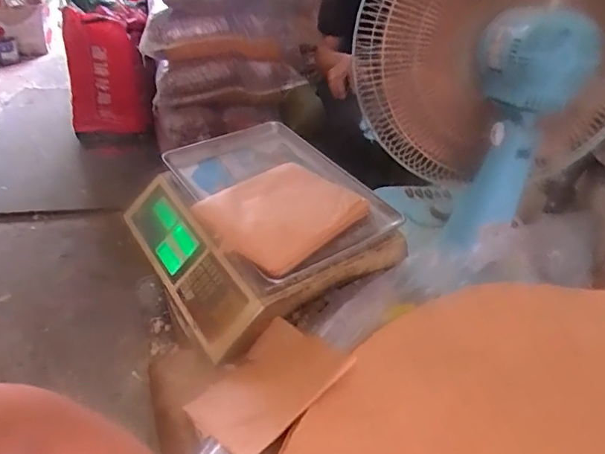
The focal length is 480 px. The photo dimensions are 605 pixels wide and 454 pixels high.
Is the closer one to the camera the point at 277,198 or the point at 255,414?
the point at 255,414

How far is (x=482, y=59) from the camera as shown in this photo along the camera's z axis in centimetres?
65.6

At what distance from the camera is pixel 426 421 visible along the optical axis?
488 mm

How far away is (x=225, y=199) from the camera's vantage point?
0.65 metres

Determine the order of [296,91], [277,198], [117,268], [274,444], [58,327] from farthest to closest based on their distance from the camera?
1. [296,91]
2. [117,268]
3. [58,327]
4. [277,198]
5. [274,444]

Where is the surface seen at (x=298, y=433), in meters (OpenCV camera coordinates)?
(-0.005, 0.206, 0.480)

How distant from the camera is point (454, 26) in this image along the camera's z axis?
699mm

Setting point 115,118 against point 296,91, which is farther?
point 115,118

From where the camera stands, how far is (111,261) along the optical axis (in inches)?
55.56

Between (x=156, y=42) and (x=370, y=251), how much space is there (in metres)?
1.10

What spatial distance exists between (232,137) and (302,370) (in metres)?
0.45

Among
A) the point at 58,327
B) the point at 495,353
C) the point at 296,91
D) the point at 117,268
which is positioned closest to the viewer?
the point at 495,353

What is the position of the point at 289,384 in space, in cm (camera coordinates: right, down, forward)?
(-1.4, 17.4, 53.1)

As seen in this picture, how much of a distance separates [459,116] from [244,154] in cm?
34.3

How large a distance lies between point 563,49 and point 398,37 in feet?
0.70

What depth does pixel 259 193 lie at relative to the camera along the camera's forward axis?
67.9cm

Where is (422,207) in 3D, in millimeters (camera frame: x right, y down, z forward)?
(210, -35, 864)

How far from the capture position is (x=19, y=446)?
0.985ft

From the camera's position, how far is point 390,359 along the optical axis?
0.53m

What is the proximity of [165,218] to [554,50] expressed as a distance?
565mm

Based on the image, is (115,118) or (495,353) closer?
(495,353)

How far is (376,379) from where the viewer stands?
20.28 inches

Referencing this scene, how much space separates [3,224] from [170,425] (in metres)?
1.16
